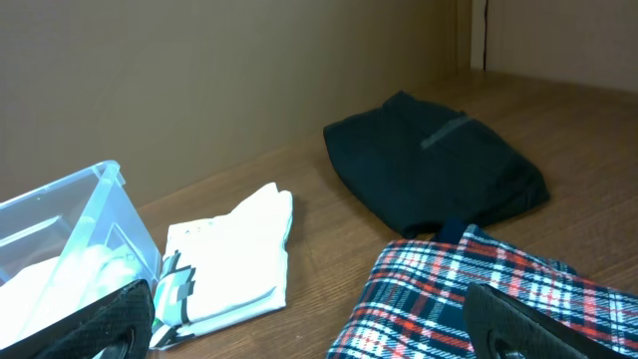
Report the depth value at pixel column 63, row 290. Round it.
Approximately 20 centimetres
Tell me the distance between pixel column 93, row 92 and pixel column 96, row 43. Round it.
Approximately 7 centimetres
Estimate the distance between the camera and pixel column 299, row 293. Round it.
Approximately 31 centimetres
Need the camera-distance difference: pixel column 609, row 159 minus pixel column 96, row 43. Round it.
Approximately -11 centimetres
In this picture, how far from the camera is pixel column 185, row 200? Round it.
Approximately 53 centimetres
